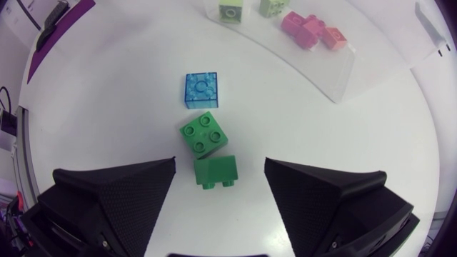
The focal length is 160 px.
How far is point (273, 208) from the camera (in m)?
0.134
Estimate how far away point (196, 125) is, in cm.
14.1
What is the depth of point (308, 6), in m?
0.196
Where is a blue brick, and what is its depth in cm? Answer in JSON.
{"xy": [201, 98], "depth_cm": 14.9}
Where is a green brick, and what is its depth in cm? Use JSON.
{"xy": [205, 138], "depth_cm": 13.7}
